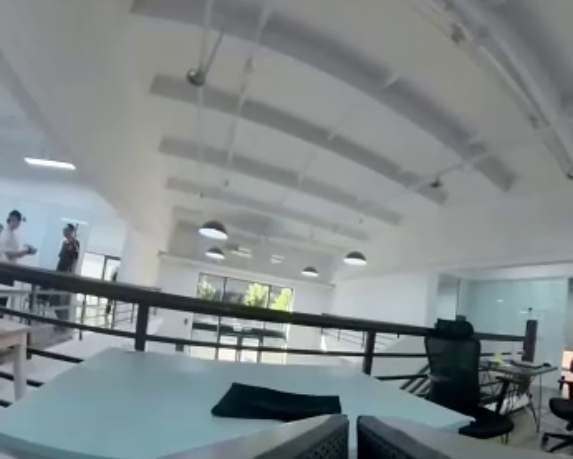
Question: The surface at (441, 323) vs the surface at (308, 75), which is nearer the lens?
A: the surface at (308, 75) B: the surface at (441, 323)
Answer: B: the surface at (441, 323)

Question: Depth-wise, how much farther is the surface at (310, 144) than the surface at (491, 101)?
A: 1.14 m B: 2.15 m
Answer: B: 2.15 m

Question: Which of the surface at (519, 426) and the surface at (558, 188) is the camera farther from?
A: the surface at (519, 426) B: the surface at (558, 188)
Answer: B: the surface at (558, 188)

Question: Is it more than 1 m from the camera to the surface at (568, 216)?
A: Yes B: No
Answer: A: Yes

